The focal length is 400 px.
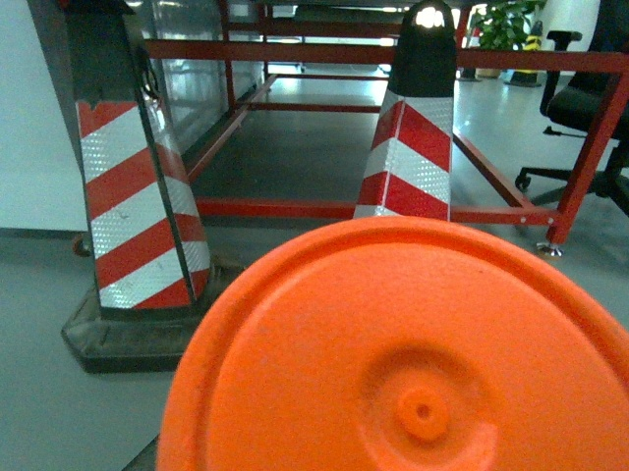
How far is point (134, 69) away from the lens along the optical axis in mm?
650

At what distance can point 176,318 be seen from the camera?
0.834 meters

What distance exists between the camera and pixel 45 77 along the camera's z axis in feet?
2.927

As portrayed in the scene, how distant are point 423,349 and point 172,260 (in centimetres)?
77.1

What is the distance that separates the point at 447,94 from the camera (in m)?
0.710

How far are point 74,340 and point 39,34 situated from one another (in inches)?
25.96

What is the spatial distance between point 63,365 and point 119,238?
0.311 metres

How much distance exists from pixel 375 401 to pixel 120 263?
80.1 cm

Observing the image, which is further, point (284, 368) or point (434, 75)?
point (434, 75)

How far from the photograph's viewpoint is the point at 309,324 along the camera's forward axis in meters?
0.083

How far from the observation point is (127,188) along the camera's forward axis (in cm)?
71.2

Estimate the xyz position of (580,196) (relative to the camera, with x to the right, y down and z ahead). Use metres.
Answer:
(0.742, -0.138, 1.133)

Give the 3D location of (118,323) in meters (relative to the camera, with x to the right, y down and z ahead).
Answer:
(-0.421, 0.164, 0.823)

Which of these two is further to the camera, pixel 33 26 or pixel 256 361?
pixel 33 26

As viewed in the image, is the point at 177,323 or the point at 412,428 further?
the point at 177,323

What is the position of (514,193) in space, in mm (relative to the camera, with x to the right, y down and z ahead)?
(641, -170, 1316)

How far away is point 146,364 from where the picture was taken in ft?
2.593

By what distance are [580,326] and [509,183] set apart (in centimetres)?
146.1

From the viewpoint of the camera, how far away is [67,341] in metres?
0.809

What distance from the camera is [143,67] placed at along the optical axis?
0.678 metres

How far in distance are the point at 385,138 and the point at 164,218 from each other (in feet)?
1.452
